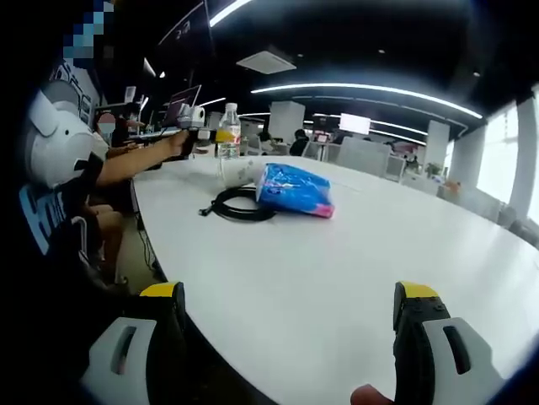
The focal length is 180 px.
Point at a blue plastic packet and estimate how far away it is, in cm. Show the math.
Position in the image: (287, 187)
Edge pixels: (258, 182), (328, 195)
Apparent size = √((328 - 258)² + (195 - 182)²) = 71 px
Real size ≈ 12.6 cm
Distance from the camera = focal length × real size / apparent size = 180 × 12.6 / 71 = 31.9 cm
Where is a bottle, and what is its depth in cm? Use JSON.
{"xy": [229, 132], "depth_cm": 42.5}
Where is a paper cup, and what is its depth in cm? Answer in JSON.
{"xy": [238, 172], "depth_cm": 35.1}
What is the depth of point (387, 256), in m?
0.219
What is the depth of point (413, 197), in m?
0.647
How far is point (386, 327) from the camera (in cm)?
11.2
